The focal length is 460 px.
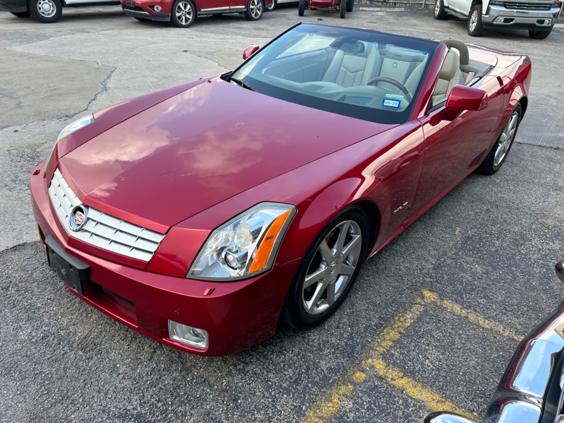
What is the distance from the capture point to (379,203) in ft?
7.76

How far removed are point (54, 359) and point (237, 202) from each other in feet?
3.75

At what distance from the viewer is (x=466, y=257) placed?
3.09 meters

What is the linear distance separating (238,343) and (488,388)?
118 centimetres

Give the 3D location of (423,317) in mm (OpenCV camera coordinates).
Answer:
(776, 582, 2520)

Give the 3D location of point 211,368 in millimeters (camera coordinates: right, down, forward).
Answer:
(-328, 729, 2121)

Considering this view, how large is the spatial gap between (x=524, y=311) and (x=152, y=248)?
2.11m

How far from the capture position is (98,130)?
8.31 feet

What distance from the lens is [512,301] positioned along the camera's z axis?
2693 millimetres

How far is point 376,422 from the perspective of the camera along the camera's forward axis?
1.92 meters

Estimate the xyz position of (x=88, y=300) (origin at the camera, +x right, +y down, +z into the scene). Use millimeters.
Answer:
(-862, 395, 2041)

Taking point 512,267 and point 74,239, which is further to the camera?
point 512,267

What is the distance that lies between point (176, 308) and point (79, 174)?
2.81 ft

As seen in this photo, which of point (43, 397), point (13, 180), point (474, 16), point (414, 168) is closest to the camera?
point (43, 397)

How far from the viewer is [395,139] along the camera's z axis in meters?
2.47

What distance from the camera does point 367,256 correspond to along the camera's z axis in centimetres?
262

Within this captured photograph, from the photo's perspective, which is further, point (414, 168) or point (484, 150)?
point (484, 150)

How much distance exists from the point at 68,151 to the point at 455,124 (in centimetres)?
234

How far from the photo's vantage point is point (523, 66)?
4.16 m

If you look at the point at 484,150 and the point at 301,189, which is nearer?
the point at 301,189

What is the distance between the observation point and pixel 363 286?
8.96 feet

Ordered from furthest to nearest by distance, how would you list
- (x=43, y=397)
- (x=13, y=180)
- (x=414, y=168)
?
(x=13, y=180), (x=414, y=168), (x=43, y=397)

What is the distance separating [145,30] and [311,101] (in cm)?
898
